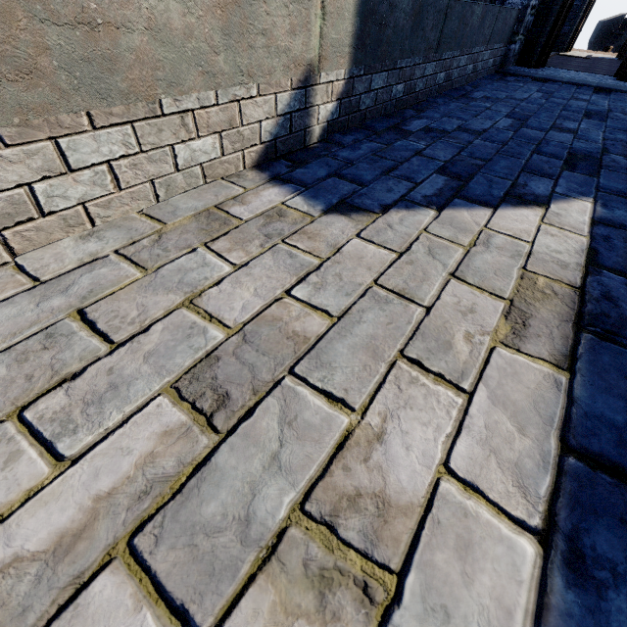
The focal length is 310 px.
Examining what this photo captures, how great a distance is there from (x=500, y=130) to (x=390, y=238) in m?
2.99

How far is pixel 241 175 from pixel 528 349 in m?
2.07

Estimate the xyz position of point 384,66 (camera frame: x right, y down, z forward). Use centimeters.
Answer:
(75, -260, 330)

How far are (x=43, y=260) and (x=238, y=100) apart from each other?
1509 millimetres

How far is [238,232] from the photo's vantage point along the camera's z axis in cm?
178

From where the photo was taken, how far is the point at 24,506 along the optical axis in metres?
0.79

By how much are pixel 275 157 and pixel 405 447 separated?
95.4 inches

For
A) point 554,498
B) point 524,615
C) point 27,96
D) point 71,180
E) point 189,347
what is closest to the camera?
point 524,615

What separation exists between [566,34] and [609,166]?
47.9 ft

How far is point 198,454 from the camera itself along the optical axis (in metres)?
0.93

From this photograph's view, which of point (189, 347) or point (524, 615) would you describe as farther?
point (189, 347)

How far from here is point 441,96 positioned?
477cm

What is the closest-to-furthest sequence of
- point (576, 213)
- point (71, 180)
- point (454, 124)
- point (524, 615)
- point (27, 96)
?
point (524, 615), point (27, 96), point (71, 180), point (576, 213), point (454, 124)

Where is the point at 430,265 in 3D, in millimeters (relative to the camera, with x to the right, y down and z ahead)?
(608, -252, 1627)

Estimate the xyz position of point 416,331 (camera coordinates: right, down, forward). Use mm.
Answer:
(429, 75, 1300)

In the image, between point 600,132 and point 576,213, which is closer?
point 576,213

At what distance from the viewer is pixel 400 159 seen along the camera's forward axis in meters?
2.72

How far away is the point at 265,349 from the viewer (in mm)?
1207

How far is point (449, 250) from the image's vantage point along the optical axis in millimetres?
1745

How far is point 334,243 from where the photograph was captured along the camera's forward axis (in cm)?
176

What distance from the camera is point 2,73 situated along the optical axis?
1179 mm

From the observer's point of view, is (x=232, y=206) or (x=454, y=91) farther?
(x=454, y=91)

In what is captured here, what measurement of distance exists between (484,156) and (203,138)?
253 centimetres
